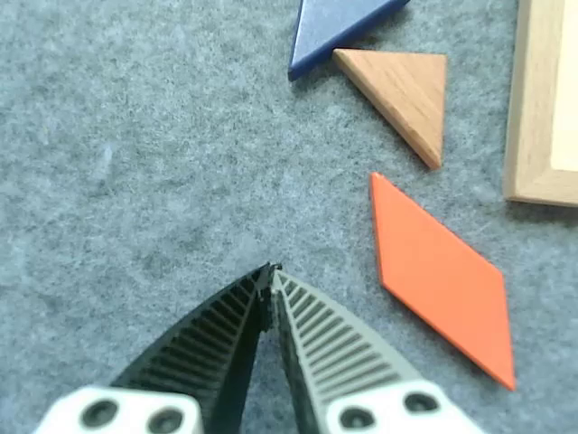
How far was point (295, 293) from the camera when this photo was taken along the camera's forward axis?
0.109m

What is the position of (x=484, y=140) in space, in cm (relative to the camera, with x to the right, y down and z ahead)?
(6.2, -2.5, 13.1)

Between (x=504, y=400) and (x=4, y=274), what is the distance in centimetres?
16.6

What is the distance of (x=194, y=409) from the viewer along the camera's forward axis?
7.1cm

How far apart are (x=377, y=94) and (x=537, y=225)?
2.56 inches

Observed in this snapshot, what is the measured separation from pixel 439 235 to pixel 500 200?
2.6 cm

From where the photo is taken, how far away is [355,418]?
0.235 feet

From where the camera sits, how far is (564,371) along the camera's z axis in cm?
12.6

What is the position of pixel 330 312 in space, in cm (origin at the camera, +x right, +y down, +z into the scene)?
(1.0, 2.4, 10.2)

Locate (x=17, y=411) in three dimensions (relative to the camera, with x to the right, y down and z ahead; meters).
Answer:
(-0.090, 0.064, 0.134)

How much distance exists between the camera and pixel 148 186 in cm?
13.5

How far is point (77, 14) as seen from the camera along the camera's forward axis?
5.50 inches

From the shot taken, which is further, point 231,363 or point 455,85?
point 455,85

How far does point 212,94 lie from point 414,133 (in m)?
0.067

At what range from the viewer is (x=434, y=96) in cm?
12.3

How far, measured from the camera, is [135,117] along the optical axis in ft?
0.448

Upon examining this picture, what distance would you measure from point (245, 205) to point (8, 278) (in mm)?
82

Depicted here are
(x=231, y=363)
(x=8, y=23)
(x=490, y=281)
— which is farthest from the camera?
(x=8, y=23)

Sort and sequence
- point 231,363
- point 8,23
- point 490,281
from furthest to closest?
point 8,23
point 490,281
point 231,363

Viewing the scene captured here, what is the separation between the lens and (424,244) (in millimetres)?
121

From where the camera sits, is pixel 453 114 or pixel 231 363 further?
pixel 453 114

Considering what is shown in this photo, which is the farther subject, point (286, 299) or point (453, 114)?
point (453, 114)

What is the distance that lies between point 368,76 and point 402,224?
1.81 inches
